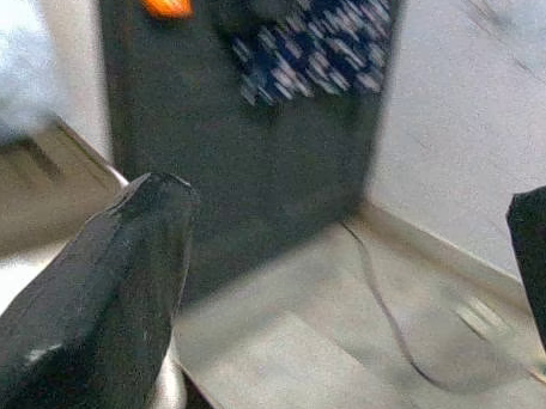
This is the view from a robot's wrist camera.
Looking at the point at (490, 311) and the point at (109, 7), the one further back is the point at (490, 311).
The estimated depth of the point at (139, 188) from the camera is 0.090 metres.
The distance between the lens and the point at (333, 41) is 1.010 metres.
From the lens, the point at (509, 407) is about 0.967 metres away.
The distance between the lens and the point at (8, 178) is 0.367 metres.
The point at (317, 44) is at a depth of 0.986 metres.
